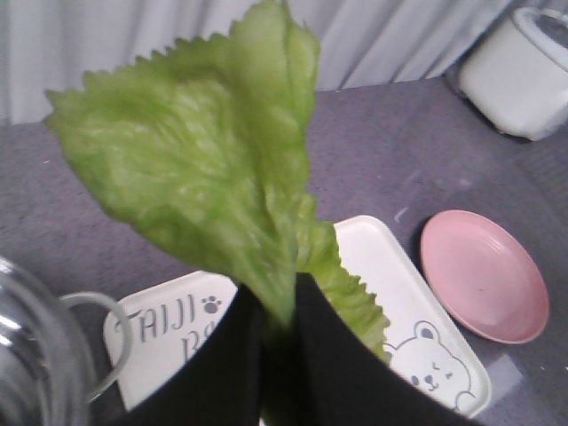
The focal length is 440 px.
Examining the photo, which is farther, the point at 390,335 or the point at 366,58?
the point at 366,58

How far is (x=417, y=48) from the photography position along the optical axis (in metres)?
0.814

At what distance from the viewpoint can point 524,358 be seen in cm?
56.9

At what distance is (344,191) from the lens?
2.118 feet

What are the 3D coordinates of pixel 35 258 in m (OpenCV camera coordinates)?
(-0.241, 0.066, 0.449)

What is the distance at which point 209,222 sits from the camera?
0.098 metres

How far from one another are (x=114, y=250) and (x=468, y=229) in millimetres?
497

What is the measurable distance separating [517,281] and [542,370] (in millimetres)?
122

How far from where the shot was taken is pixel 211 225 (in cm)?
9.8

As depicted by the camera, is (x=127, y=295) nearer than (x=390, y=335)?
Yes

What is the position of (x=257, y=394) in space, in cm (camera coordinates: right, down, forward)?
(-0.2, 3.2, 7.1)

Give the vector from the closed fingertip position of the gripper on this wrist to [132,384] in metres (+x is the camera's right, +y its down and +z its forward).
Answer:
(-0.128, 0.143, 0.281)

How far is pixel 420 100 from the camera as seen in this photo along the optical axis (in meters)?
0.859

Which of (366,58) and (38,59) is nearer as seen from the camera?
(38,59)

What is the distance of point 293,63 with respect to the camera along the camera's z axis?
9.3cm

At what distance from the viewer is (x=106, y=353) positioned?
1.361 feet

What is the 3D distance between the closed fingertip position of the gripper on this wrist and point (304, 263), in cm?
1.7

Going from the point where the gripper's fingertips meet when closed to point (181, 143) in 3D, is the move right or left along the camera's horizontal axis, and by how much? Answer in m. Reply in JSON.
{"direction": "left", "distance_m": 0.022}

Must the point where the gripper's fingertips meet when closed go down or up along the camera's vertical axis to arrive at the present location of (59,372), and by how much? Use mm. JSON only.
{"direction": "down", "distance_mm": 83}

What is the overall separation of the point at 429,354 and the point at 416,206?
0.231 meters

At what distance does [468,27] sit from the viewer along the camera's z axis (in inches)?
32.98

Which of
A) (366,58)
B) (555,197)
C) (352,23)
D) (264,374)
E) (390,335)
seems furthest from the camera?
(555,197)

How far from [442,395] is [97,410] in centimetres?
36.5

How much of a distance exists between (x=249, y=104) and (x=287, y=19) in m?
0.019

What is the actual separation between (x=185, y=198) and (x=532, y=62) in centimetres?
84.8

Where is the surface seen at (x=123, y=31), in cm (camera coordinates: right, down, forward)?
(-17.0, -18.6, 50.3)

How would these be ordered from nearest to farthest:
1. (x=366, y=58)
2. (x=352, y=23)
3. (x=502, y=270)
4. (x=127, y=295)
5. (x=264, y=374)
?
(x=264, y=374), (x=127, y=295), (x=502, y=270), (x=352, y=23), (x=366, y=58)
